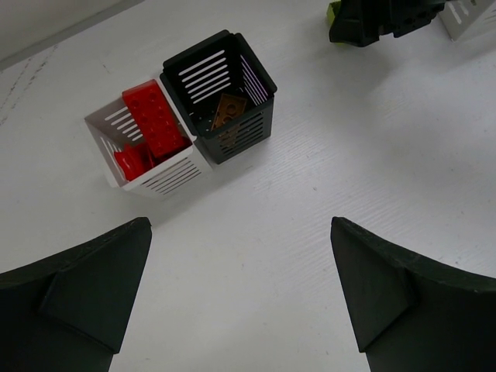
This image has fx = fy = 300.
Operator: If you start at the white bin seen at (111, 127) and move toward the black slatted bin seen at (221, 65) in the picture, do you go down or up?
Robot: Up.
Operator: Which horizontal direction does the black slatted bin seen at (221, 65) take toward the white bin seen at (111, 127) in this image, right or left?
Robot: Left.
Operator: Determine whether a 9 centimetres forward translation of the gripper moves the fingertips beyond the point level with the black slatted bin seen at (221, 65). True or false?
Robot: False.
